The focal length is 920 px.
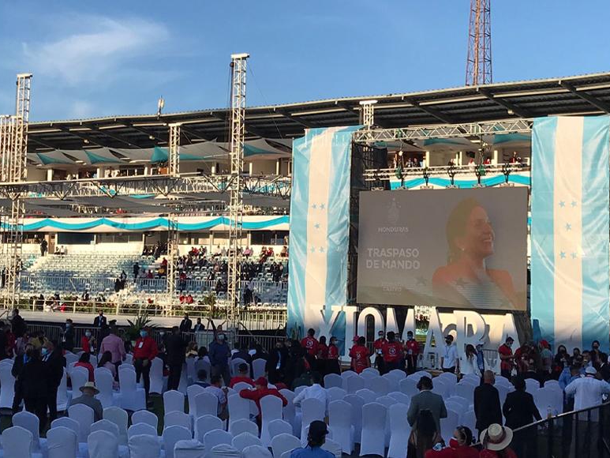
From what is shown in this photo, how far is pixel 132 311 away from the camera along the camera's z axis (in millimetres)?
38683

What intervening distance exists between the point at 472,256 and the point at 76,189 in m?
17.2

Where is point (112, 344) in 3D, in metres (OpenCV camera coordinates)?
(-3.61, 2.17, 17.39)

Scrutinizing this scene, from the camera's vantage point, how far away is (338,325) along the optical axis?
25.8 meters

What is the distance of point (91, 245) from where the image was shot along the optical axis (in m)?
59.0

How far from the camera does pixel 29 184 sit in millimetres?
34902

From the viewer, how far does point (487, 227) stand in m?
23.6

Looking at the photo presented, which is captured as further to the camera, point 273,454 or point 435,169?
point 435,169

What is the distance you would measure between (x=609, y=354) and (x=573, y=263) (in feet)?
8.88

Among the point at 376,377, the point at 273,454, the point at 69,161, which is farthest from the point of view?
the point at 69,161

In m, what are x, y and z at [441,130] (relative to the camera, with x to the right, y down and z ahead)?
(3.79, -2.73, 25.59)

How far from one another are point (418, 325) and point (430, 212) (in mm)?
10785

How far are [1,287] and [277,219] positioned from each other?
47.7 feet

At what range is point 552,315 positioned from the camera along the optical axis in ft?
75.1

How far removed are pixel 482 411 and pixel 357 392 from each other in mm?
2676

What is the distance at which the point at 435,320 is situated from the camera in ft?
76.4

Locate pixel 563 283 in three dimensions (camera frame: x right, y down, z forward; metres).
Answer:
(6.40, 1.36, 22.70)

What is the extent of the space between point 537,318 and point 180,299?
21650 millimetres

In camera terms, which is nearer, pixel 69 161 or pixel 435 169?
pixel 435 169

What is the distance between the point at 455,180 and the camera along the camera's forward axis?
4006 centimetres

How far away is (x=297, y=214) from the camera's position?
88.5 feet

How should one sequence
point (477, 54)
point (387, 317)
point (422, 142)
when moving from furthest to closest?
point (477, 54) > point (422, 142) > point (387, 317)

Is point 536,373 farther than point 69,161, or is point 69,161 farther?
point 69,161
